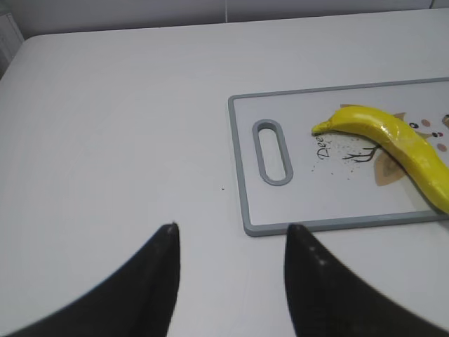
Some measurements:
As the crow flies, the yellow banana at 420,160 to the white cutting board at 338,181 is 89 millimeters.
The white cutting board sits 404 millimeters from the camera.
